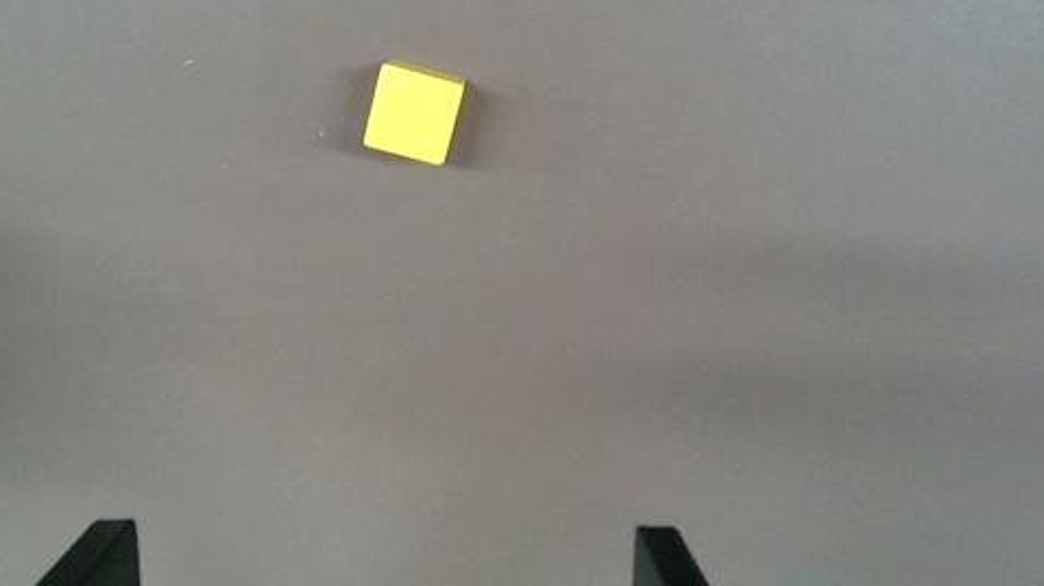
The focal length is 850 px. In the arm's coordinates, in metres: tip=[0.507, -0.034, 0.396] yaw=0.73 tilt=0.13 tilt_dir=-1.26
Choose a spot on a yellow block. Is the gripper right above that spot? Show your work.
Yellow block: at (415, 114)
Spot straight below the gripper: (459, 188)
Offset right in the image: about -0.025 m
Offset up in the image: about 0.053 m
Image right, in the arm's axes = (cos(yaw), sin(yaw)) = (cos(0.73), sin(0.73)) = (0.745, 0.667)
Image up, in the arm's axes = (-sin(yaw), cos(yaw)) = (-0.667, 0.745)
Move = offset right * image right + offset up * image up = -0.025 * (0.745, 0.667) + 0.053 * (-0.667, 0.745) = (-0.054, 0.023) m
Goal = tip + move = (0.507, -0.034) + (-0.054, 0.023) = (0.453, -0.011) m
Distance to move = sqrt((-0.054)^2 + 0.023^2) = 0.059 m
Lined up (within 0.02 m)? 0.059 >= 0.02, so no
